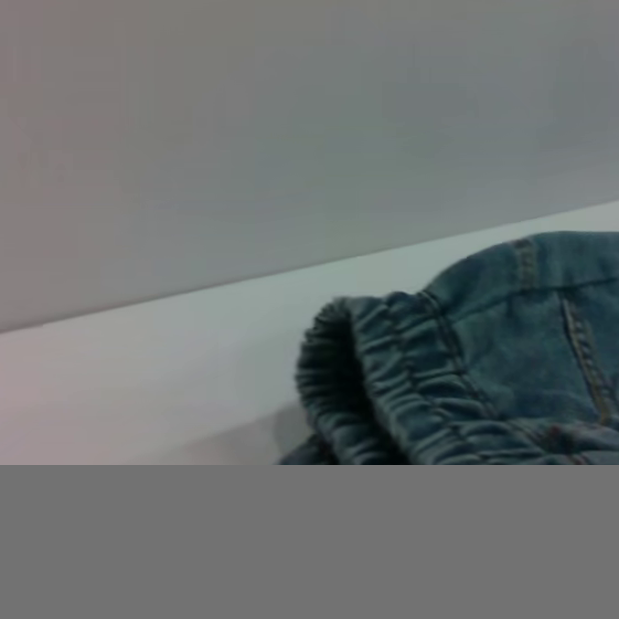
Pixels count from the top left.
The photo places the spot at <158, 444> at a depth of 28.4 centimeters.
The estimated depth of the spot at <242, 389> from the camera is 31.2 centimeters.
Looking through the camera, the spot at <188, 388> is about 31.2 centimeters away.
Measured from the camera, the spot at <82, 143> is 32.9 centimeters away.
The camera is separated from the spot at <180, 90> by 33.5 centimeters.
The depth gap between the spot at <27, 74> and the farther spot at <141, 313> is 6.2 centimeters.
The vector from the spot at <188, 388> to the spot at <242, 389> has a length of 2.5 centimeters.
